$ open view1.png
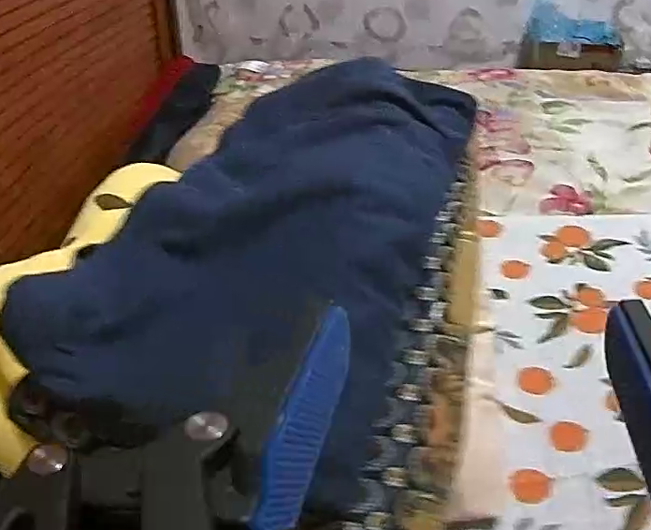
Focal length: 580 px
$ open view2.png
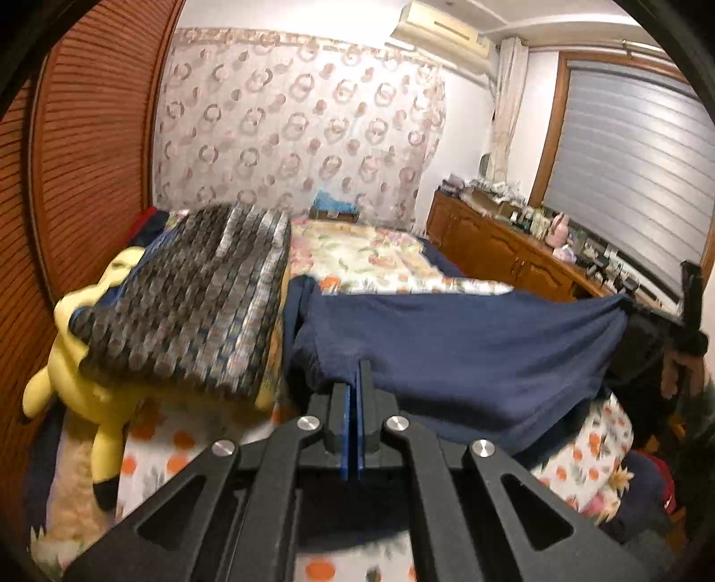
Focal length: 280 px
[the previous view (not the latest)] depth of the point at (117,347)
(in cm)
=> Approximately 22.0 cm.
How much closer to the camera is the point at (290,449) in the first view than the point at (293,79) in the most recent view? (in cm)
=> 141.7 cm.
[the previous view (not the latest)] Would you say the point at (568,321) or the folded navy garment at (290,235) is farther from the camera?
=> The point at (568,321).
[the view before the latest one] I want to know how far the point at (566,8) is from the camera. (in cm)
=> Approximately 184.3 cm.
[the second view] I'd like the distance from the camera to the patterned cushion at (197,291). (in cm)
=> Approximately 23.0 cm.
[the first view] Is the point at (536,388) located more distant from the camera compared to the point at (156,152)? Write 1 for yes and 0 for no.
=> 0
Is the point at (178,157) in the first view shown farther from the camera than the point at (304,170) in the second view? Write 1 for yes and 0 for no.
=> 0
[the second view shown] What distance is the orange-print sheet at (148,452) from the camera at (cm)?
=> Approximately 15.4 cm.
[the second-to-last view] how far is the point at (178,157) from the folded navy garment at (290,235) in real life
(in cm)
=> Approximately 84.4 cm.
